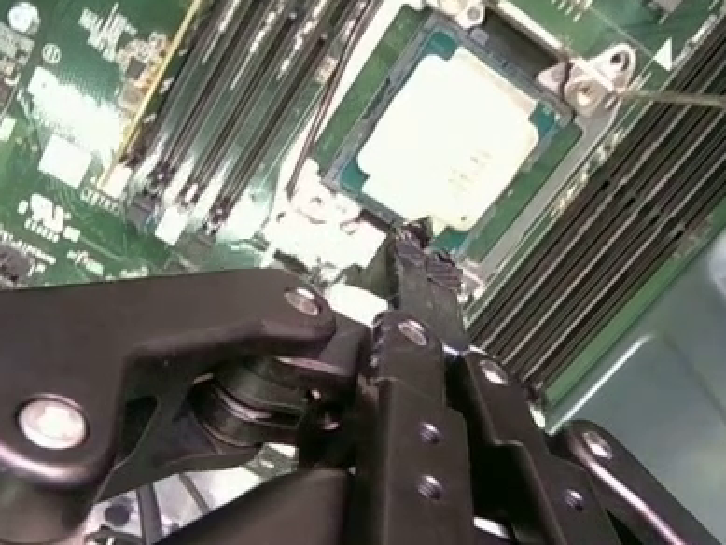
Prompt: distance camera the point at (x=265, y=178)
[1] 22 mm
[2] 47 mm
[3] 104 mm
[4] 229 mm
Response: [4]

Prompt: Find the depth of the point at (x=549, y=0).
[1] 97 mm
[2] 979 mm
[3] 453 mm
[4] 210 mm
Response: [4]

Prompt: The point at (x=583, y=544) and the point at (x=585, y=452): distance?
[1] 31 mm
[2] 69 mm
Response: [1]

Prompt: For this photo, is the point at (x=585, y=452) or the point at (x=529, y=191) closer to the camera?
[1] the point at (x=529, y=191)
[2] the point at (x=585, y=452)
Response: [2]

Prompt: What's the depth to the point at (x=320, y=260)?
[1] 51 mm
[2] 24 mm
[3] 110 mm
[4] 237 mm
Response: [4]

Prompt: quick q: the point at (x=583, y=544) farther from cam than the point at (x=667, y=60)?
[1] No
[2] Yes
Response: [1]

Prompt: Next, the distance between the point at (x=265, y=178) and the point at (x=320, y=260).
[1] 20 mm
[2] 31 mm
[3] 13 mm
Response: [2]

